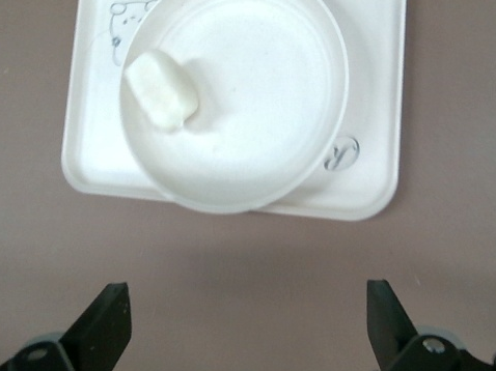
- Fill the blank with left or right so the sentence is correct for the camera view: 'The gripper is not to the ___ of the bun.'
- Left
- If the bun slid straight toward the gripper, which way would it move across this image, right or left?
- Right
